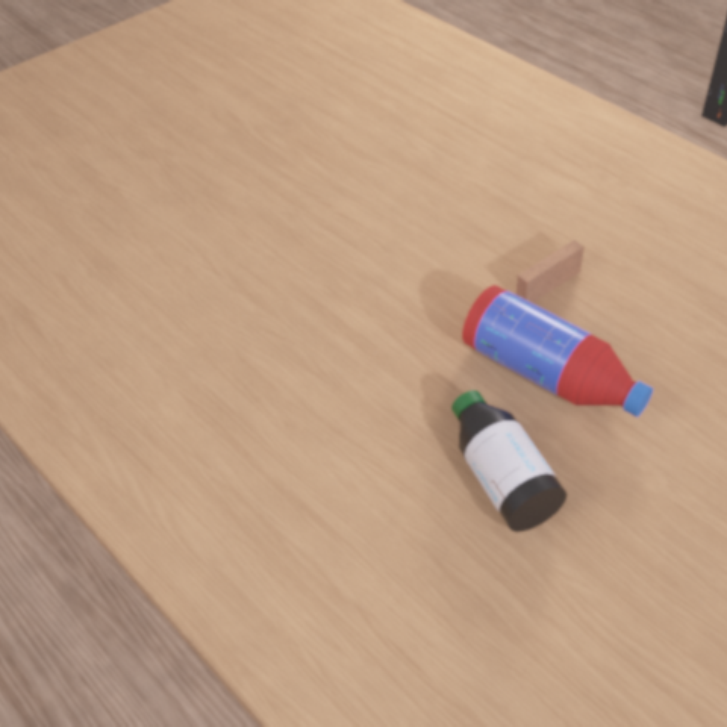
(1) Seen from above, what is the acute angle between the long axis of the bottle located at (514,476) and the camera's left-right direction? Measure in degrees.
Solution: 67°
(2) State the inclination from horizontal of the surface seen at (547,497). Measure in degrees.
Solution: 89°
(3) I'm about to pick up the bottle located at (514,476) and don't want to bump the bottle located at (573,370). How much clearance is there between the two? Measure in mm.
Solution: 46mm
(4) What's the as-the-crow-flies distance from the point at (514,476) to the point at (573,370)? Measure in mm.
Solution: 125mm
